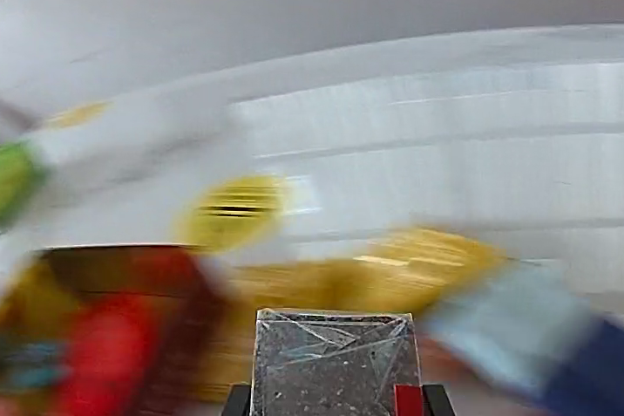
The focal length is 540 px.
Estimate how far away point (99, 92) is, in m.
1.450
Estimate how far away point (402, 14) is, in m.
1.098
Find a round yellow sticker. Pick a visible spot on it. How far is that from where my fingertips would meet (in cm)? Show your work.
Where the fingertips would meet: pixel (340, 409), depth ≈ 12.9 cm
Round yellow sticker: pixel (234, 214), depth ≈ 41.0 cm
Forward = object depth - fingertip depth = 41.0 - 12.9 = 28.1 cm
Right of the fingertips ≈ -7.9 cm
Down from the fingertips ≈ -7.3 cm
Total distance = sqrt(forward^2 + right^2 + down^2) = sqrt(28.1^2 + (-7.9)^2 + (-7.3)^2) = 30.1 cm
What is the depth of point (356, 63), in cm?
57.8
